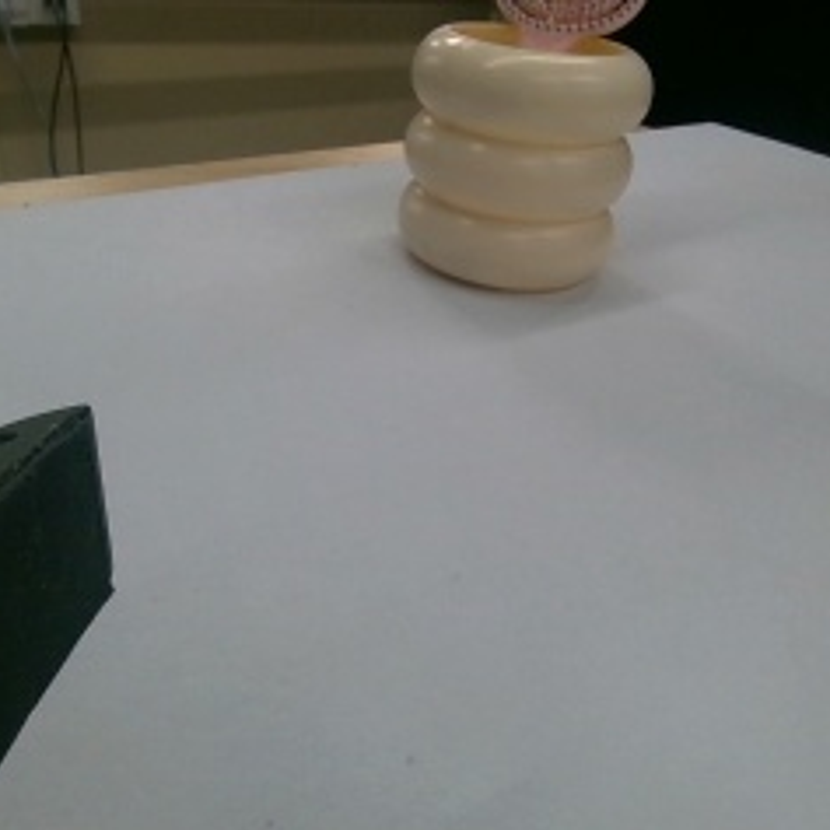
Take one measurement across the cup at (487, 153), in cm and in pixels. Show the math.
Real size ≈ 9.9 cm
Opposite edges: (404, 148), (631, 162)
Apparent size = sqrt((631 - 404)^2 + (162 - 148)^2) = 227 px
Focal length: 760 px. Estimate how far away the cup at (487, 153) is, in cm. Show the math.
Distance from the camera = focal length * real size / apparent size = 760 * 9.9 / 227 = 33.1 cm
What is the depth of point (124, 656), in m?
0.169
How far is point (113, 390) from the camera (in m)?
0.254
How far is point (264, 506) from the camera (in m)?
0.214
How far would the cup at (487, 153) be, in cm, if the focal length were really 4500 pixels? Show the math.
Distance from the camera = focal length * real size / apparent size = 4500 * 9.9 / 227 = 196.3 cm
